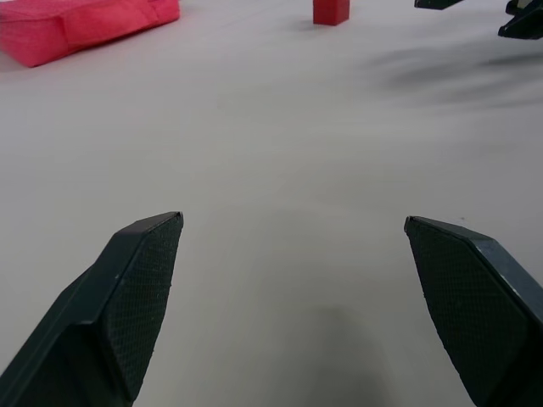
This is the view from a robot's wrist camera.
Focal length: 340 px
Depth reading at the spot at (119, 390)? Round it. Reply in plain English.
Answer:
Around 0.06 m.
Depth reading at the spot at (450, 288)? Round it. Reply in plain English.
Answer:
Around 0.08 m.
Depth reading at the spot at (52, 65)? Round it. Reply in plain English.
Answer:
Around 0.44 m.
